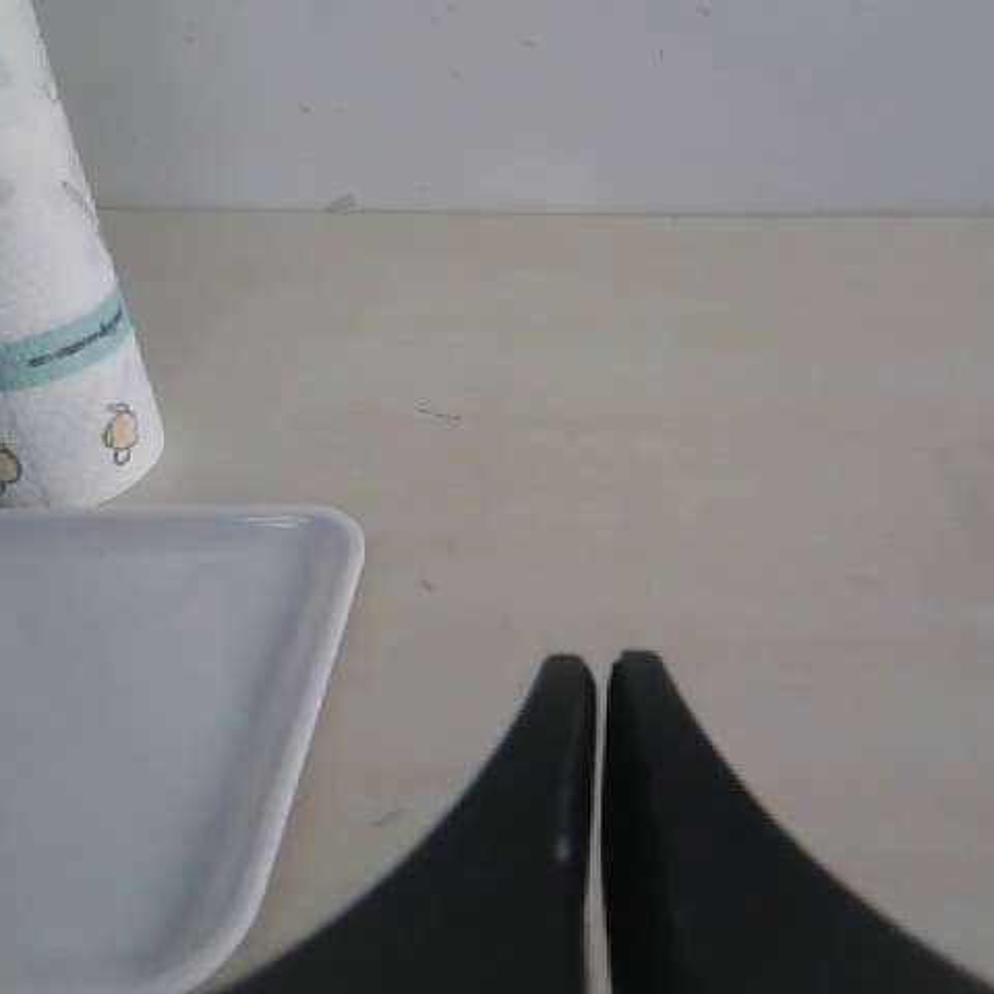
(1) What's the forward offset of the roll at (54, 408) from the fingertips along the tool axis?
Solution: 0.279 m.
(2) Looking at this frame, should the TCP go left to align with the tray at (141, 653)?
Solution: Yes.
(3) how far in front of the tool tip is the tray at (141, 653), along the approach
Solution: 0.210 m.
(4) Does the end effector have to travel left to line up with the roll at (54, 408)?
Solution: Yes.
